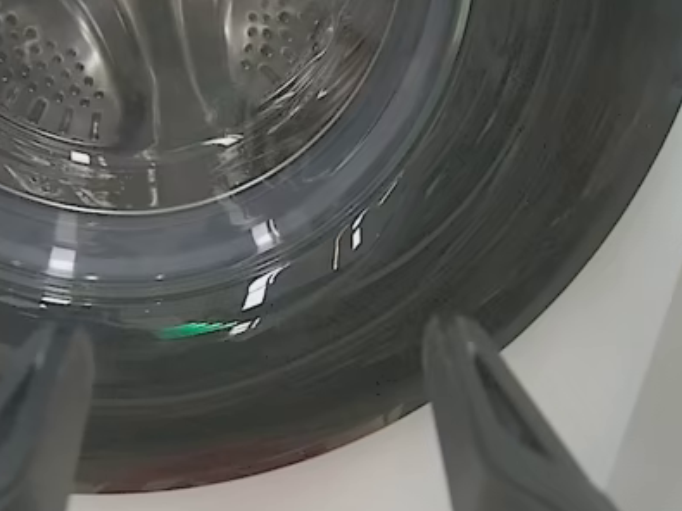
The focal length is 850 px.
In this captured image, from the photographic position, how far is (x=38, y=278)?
0.422 m

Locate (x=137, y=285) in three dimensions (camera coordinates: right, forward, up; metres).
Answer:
(-0.106, 0.436, -0.017)

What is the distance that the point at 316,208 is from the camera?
0.437m

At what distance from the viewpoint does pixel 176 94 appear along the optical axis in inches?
16.15

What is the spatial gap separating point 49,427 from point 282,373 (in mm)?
336

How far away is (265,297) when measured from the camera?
427 millimetres

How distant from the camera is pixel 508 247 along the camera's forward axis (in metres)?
0.407

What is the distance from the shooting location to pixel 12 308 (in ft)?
1.322

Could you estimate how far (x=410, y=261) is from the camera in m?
0.414

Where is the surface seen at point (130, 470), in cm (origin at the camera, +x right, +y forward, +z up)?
(-10.8, 42.6, -11.1)

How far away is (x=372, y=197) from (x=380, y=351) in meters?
0.077

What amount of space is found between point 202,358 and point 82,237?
9.2 centimetres

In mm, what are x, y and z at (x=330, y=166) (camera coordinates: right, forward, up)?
(-5, 433, 45)

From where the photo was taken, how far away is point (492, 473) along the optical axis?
80mm

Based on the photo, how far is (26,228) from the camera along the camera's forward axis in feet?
1.393
